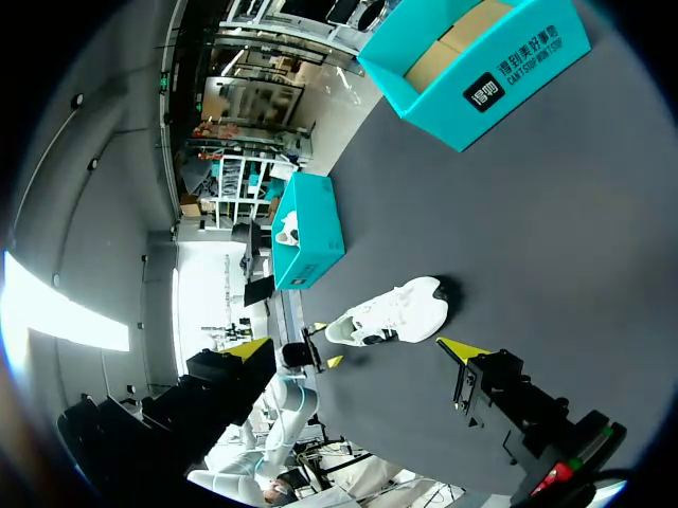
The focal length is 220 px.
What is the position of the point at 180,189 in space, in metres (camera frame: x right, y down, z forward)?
(-3.878, -1.566, 3.617)

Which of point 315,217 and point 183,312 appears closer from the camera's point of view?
point 315,217

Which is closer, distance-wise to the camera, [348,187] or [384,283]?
[384,283]

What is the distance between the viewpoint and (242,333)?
1627 millimetres

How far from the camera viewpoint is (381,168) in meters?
0.507

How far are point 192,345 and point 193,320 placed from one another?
55.7cm

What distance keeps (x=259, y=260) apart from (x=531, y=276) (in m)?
3.949

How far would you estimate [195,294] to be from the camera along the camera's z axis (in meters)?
3.890

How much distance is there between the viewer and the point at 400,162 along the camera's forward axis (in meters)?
0.450

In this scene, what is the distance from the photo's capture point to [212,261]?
4272 mm

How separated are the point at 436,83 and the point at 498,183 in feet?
0.559

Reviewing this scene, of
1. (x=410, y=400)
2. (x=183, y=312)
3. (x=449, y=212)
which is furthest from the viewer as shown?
(x=183, y=312)

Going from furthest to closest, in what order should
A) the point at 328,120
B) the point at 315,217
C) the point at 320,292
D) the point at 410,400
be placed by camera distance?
the point at 328,120 → the point at 320,292 → the point at 315,217 → the point at 410,400

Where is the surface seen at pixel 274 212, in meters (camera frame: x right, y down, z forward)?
(-1.486, -0.891, 3.842)

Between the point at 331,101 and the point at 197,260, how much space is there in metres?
4.262

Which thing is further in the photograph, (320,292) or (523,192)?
(320,292)

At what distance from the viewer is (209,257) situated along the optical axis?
427.3 centimetres

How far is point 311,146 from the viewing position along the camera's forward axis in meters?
3.184

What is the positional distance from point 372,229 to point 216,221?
495.9 centimetres

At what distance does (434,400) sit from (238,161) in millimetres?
3722

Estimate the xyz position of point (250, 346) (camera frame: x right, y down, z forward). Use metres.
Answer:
(-0.055, 0.045, 0.100)

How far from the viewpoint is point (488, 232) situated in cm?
28.9

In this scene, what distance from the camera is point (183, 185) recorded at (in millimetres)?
3595
